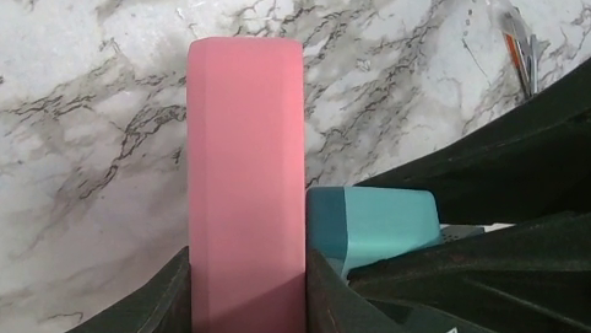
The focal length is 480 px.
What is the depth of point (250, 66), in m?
0.12
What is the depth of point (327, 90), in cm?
27.7
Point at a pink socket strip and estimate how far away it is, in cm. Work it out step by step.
Pixel: (247, 127)
Edges: (192, 263), (304, 261)
Size in the image = √((304 − 192)² + (263 − 261)²) = 112 px
True size ≈ 2.9 cm
Distance = focal length × true size / size in the image = 480 × 2.9 / 112 = 12.4 cm
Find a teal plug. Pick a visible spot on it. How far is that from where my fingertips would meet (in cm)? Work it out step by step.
Where the fingertips would meet: at (252, 258), depth ≈ 14.9 cm
Teal plug: at (358, 225), depth ≈ 15.6 cm
Forward = object depth − fingertip depth = 15.6 − 14.9 = 0.7 cm
Right of the fingertips ≈ 3.4 cm
Down from the fingertips ≈ -1.0 cm
Total distance = √(forward² + right² + down²) = √(0.7² + 3.4² + (-1.0)²) = 3.6 cm
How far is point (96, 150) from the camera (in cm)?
21.2
